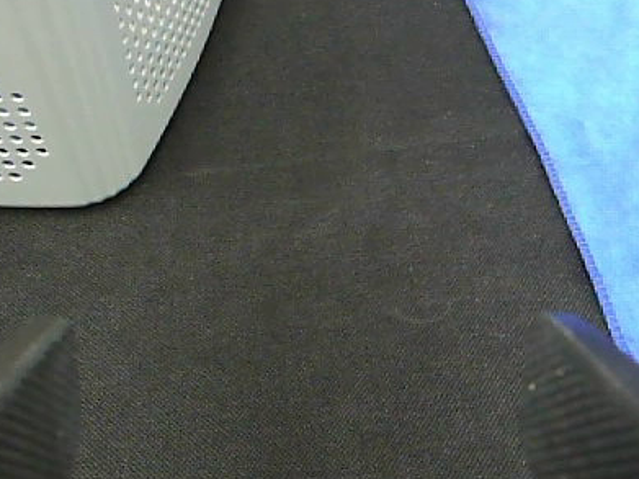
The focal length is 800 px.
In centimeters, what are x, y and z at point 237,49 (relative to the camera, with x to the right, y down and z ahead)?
(-5.4, -12.4, 51.9)

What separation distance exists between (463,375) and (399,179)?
0.394 feet

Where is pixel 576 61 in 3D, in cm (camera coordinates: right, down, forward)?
(16.2, -11.3, 50.9)

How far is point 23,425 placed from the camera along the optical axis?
0.328 ft

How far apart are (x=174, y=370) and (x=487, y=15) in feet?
1.03

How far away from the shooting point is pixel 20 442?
99mm

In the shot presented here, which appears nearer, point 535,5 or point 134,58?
point 134,58

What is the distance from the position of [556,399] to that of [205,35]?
0.44 metres

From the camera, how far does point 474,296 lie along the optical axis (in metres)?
0.41

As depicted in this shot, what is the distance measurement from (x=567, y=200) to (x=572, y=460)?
1.189 feet

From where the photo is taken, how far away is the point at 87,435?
0.37m

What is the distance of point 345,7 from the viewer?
0.54 m

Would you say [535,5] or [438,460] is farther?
[535,5]

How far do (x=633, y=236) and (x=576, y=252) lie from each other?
0.03 metres

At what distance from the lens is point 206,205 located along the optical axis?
1.465 feet

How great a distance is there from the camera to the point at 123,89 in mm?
395

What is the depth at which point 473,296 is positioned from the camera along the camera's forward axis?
1.361 feet

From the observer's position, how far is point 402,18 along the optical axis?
1.759 feet

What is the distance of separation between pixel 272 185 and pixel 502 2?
0.22m

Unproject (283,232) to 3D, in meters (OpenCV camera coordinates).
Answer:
(-0.019, -0.004, 0.436)
